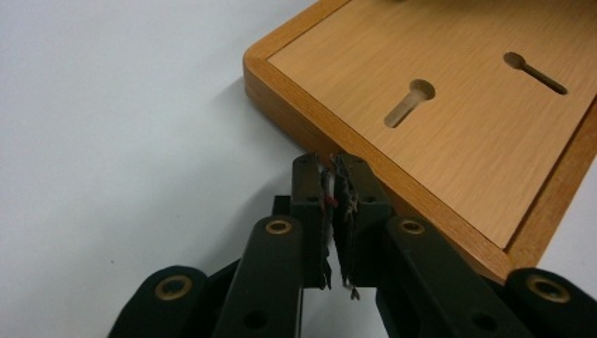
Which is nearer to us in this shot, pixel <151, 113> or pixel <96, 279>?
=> pixel <96, 279>
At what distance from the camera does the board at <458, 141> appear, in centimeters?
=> 10.8 centimeters
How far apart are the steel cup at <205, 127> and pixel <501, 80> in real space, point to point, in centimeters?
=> steel cup not found
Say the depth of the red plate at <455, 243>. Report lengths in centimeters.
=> not in the image
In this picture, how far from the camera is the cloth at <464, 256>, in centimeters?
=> no cloth visible
